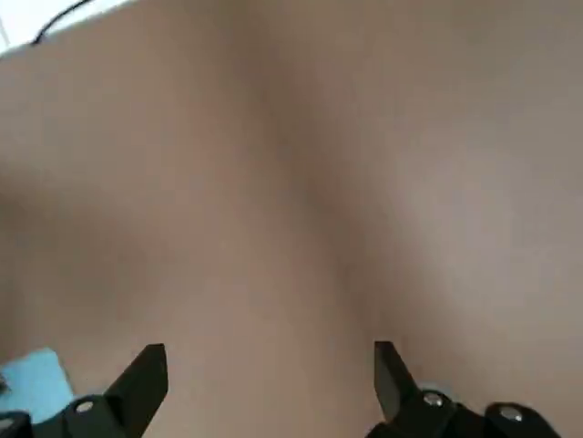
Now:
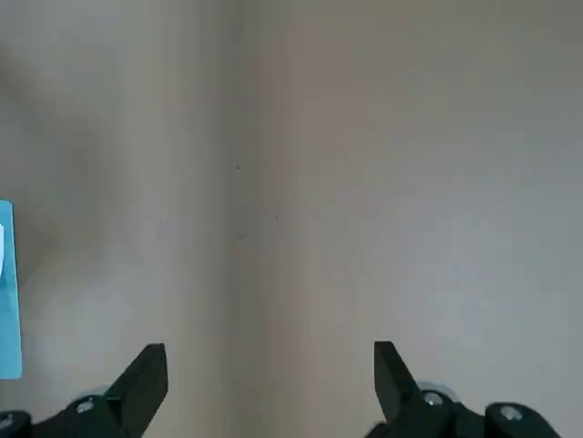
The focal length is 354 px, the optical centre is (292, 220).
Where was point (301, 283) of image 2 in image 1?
[428, 290]
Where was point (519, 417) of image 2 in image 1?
on the gripper
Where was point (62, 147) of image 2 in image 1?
[84, 246]
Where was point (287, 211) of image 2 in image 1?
[379, 214]
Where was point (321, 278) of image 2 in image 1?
[447, 276]
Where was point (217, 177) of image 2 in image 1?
[284, 207]
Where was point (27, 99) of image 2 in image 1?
[21, 205]
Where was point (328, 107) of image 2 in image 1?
[379, 79]
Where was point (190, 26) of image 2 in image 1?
[188, 46]
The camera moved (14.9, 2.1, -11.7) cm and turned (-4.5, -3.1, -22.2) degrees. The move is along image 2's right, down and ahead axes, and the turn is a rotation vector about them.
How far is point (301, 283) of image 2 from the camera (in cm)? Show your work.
Match in image 1: (428, 290)
Lens distortion: small
Without the rotation = (428, 290) rotated by (4.5, 3.1, 22.2) degrees = (416, 313)
Disparity in x = 416 − 301 = 115 px
Pixels from centre = 416 − 292 = 124 px
Depth = (focal length × move right − pixels from centre × move ahead) ÷ disparity = (354 × 14.9 − 124 × (-11.7)) ÷ 115 = (5274.6 − (-1450.8)) ÷ 115 = 6725.4 ÷ 115 = 58.5 cm
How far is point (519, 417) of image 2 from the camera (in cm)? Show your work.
Match in image 1: it moves with the camera, so can't triangulate
Depth by eye ≈ 8.7 cm
